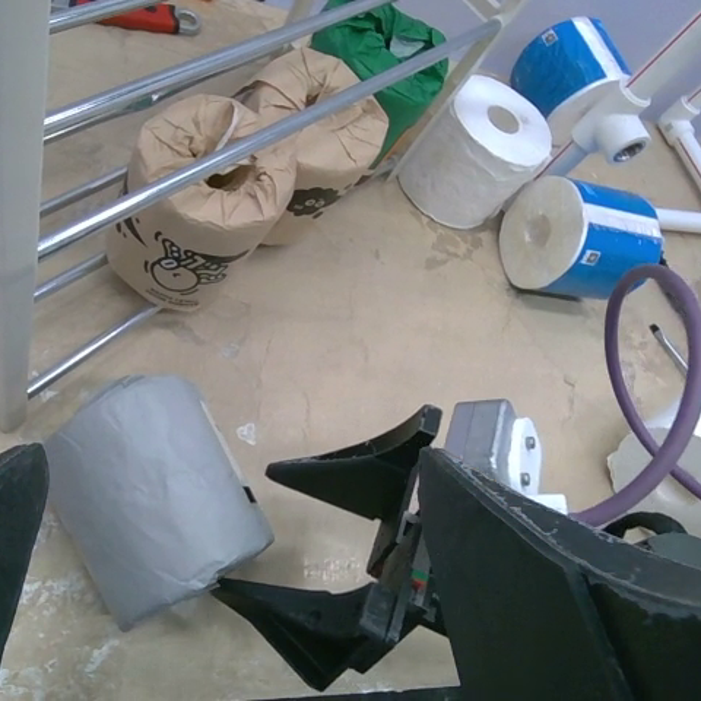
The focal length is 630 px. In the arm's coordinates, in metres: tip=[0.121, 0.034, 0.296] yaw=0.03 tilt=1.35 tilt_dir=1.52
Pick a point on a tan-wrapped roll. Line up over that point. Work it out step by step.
Tan-wrapped roll: at (178, 244)
Spot straight below the gripper: (116, 586)
Offset right in the image ~ 0.013 m
Offset up in the image ~ 0.199 m
Image right, in the arm's axes = (cos(yaw), sin(yaw)) = (cos(0.03), sin(0.03)) = (1.000, 0.030)
Image up, in the arm's axes = (-sin(yaw), cos(yaw)) = (-0.030, 1.000)
Move = offset right * image right + offset up * image up = 0.013 * (1.000, 0.030) + 0.199 * (-0.030, 1.000) = (0.007, 0.199) m
Target = tip + move = (0.121, 0.034) + (0.007, 0.199) = (0.128, 0.233) m
Distance to move = sqrt(0.007**2 + 0.199**2) = 0.199 m
Lined up to begin with (within 0.02 m)? 0.199 >= 0.02, so no
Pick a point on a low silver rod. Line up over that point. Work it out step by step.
Low silver rod: at (41, 383)
Spot straight below the gripper: (116, 586)
Offset right in the image ~ -0.058 m
Offset up in the image ~ 0.138 m
Image right, in the arm's axes = (cos(yaw), sin(yaw)) = (cos(0.03), sin(0.03)) = (1.000, 0.030)
Image up, in the arm's axes = (-sin(yaw), cos(yaw)) = (-0.030, 1.000)
Move = offset right * image right + offset up * image up = -0.058 * (1.000, 0.030) + 0.138 * (-0.030, 1.000) = (-0.062, 0.136) m
Target = tip + move = (0.121, 0.034) + (-0.062, 0.136) = (0.059, 0.170) m
Distance to move = sqrt((-0.062)**2 + 0.136**2) = 0.149 m
Lined up to begin with (within 0.02 m)? 0.149 >= 0.02, so no
